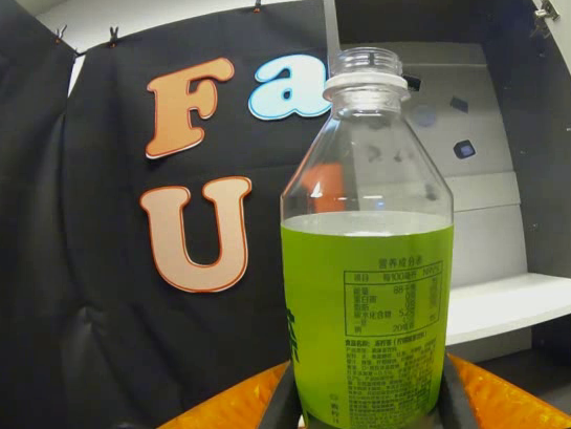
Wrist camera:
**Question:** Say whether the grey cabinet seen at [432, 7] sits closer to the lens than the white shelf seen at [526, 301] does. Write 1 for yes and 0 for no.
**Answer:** 0

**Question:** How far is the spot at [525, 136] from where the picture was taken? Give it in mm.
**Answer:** The spot at [525, 136] has a depth from the camera of 490 mm.

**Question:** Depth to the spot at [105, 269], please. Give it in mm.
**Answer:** Seen from the camera, the spot at [105, 269] lies at a depth of 844 mm.

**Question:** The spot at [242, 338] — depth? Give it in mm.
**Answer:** Looking through the camera, the spot at [242, 338] is about 781 mm away.

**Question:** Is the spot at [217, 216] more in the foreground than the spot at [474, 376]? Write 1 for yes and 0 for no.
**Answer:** 0

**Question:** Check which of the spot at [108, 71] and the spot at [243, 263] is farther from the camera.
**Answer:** In this photo, of the spot at [108, 71] and the spot at [243, 263], the more distant one is the spot at [108, 71].

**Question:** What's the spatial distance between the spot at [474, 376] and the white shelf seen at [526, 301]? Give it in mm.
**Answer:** The vector from the spot at [474, 376] to the white shelf seen at [526, 301] has a length of 351 mm.

